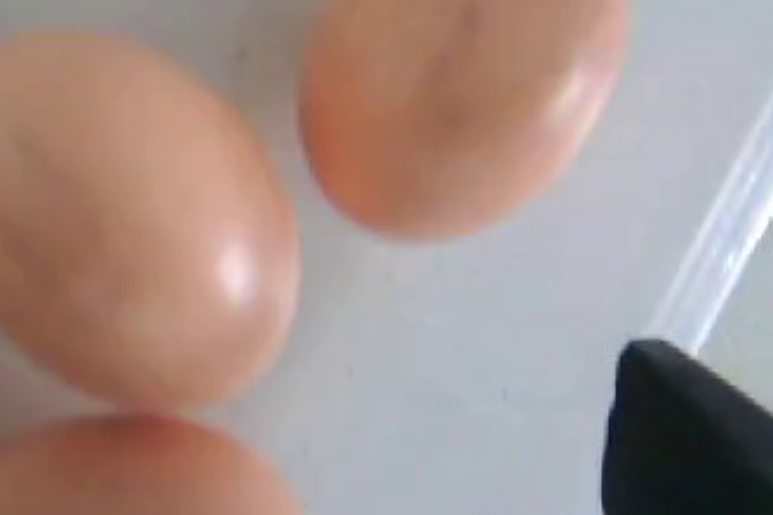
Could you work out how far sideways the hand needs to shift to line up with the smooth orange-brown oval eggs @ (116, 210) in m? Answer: left by 0.017 m
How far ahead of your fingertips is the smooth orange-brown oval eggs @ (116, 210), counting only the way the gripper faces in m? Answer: about 0.025 m
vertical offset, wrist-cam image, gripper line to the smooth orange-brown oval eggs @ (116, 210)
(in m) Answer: up by 0.012 m
